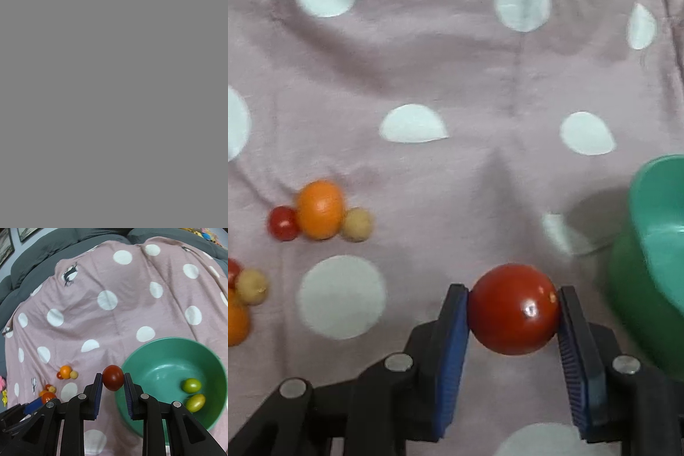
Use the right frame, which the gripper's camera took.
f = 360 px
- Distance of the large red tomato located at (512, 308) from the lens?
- It's 105 millimetres away.
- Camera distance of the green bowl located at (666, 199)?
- Looks like 274 millimetres.
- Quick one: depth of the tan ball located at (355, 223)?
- I'd estimate 272 millimetres.
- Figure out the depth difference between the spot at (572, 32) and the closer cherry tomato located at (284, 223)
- Looks like 84 millimetres.
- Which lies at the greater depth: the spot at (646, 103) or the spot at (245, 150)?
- That's the spot at (646, 103).
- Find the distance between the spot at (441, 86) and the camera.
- Its depth is about 344 millimetres.
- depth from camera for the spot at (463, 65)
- Somewhere near 336 millimetres.
